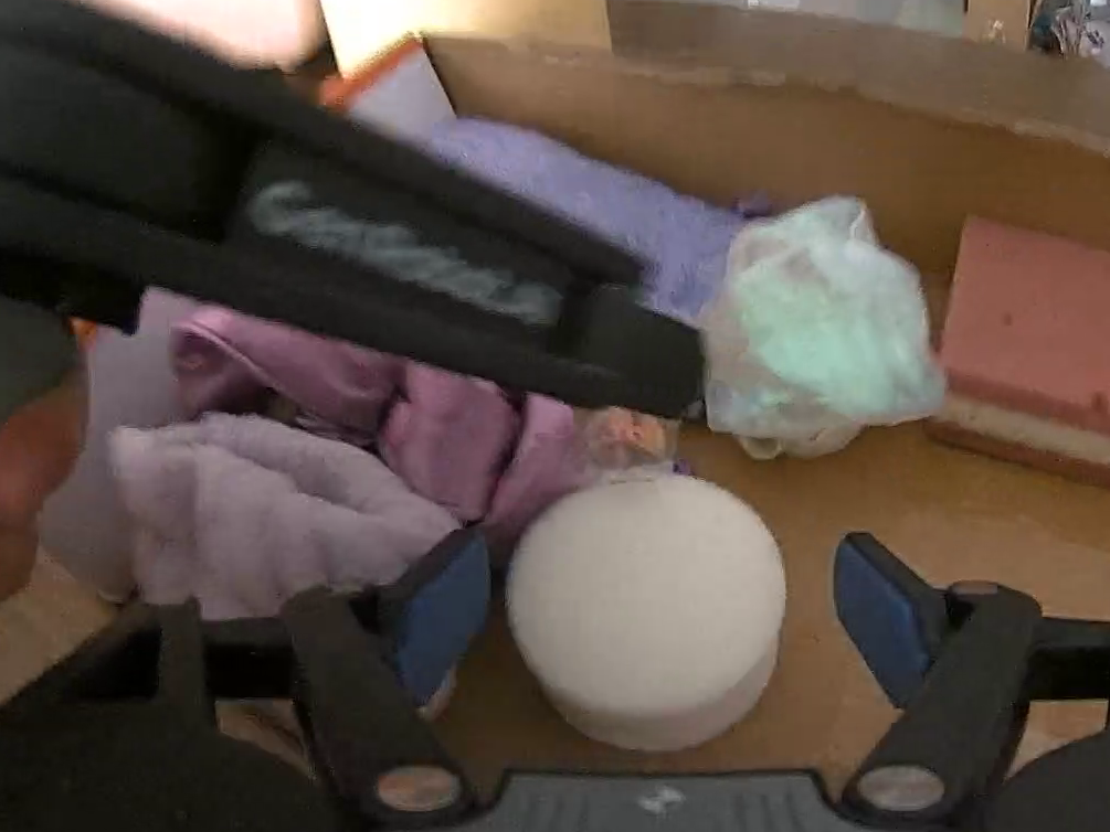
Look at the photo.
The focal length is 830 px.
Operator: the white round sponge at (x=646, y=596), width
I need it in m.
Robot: ~0.058 metres
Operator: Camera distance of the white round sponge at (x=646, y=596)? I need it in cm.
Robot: ~16.6 centimetres
